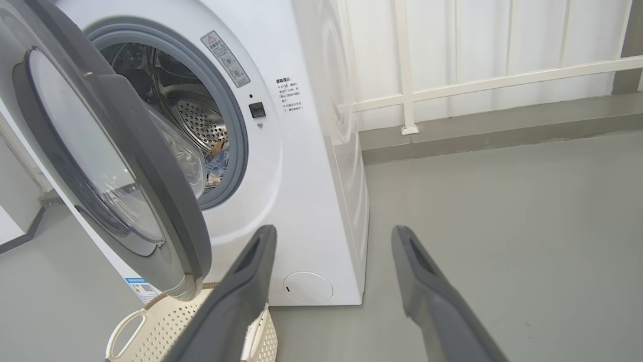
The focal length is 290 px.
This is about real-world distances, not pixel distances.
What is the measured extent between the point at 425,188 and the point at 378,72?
486 millimetres

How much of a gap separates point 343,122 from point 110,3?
0.399m

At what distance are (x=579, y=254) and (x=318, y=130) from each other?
621mm

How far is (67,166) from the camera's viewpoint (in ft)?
1.627

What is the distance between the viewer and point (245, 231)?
0.542m

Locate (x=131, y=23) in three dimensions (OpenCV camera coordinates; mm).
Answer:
(-260, -215, 393)

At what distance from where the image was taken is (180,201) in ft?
0.894

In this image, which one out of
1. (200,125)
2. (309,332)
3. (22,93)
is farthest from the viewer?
(200,125)

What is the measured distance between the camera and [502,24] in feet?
3.234

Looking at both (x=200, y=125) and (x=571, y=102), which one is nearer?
(x=200, y=125)

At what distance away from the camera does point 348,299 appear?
577 millimetres

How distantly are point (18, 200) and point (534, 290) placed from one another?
2.025 meters

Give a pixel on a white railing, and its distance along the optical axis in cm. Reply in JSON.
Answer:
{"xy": [508, 78], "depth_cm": 105.2}

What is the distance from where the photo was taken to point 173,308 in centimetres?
60.1

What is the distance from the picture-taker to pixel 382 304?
1.982 ft

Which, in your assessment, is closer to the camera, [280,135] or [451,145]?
[280,135]

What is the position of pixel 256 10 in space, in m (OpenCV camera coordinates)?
(-0.079, -0.205, 0.351)

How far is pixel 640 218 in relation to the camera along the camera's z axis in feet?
2.069
